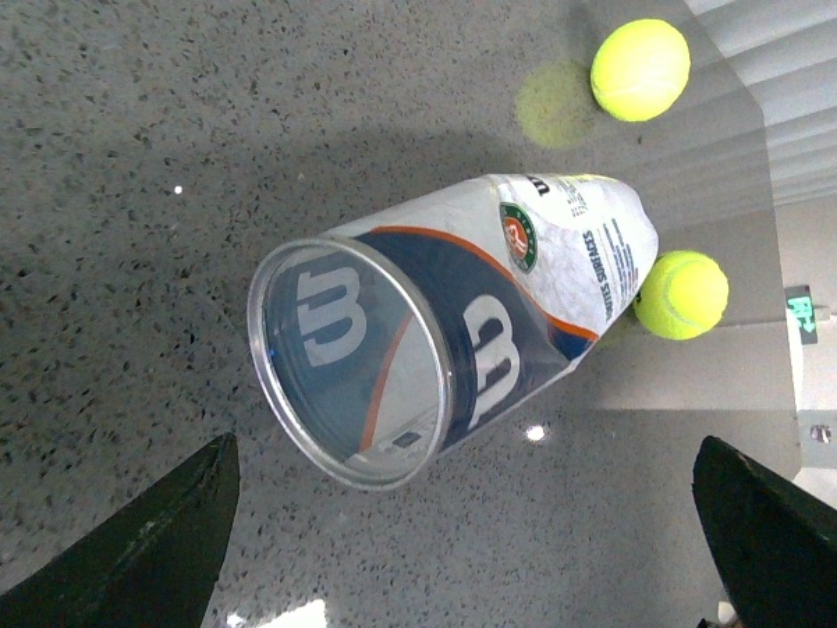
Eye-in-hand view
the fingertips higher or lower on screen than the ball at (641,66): Lower.
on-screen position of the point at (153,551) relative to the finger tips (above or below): Below.
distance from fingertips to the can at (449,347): 4 cm.
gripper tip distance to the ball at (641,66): 37 cm.
